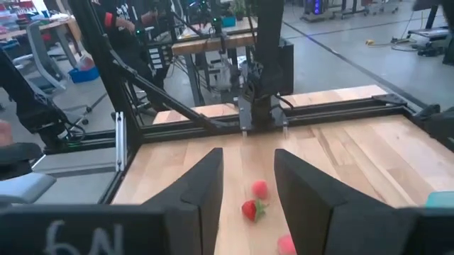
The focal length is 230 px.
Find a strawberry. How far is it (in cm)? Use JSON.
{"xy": [252, 207], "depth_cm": 39.1}
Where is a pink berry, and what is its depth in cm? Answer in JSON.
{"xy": [259, 186], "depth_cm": 43.3}
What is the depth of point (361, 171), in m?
0.46
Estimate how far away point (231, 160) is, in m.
0.54
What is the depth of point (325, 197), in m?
0.06
